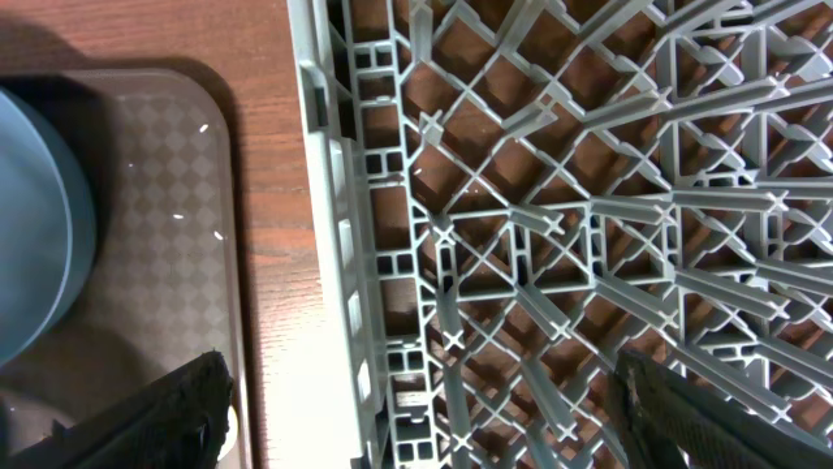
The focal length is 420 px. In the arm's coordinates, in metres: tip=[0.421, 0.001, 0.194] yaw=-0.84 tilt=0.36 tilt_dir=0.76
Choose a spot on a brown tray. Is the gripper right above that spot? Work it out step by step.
Brown tray: at (137, 117)
Spot straight below the gripper: (416, 265)
Offset right in the image ≈ -0.192 m
Offset up in the image ≈ 0.098 m
Image right, in the arm's axes = (cos(yaw), sin(yaw)) = (cos(-0.84), sin(-0.84)) = (0.667, -0.745)
Image up, in the arm's axes = (-sin(yaw), cos(yaw)) = (0.745, 0.667)
Move = offset right × image right + offset up × image up = -0.192 × (0.667, -0.745) + 0.098 × (0.745, 0.667) = (-0.055, 0.208) m
New position = tip + move = (0.421, 0.001) + (-0.055, 0.208) = (0.366, 0.209) m
Length of the move = √((-0.055)² + 0.208²) = 0.215 m
Lined up (within 0.02 m)? 0.215 ≥ 0.02, so no
